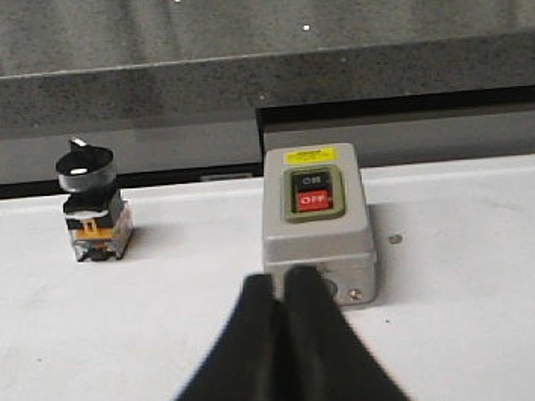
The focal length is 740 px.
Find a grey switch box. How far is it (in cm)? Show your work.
Position in the image: (315, 208)
Edge pixels: (263, 229), (370, 222)
Size in the image = √((370 - 263)² + (229 - 222)²) = 107 px
Physical size ≈ 5.6 cm
Depth = focal length × physical size / size in the image = 740 × 5.6 / 107 = 38.7 cm
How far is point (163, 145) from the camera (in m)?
0.540
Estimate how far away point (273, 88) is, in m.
0.505
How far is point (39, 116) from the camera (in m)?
0.518
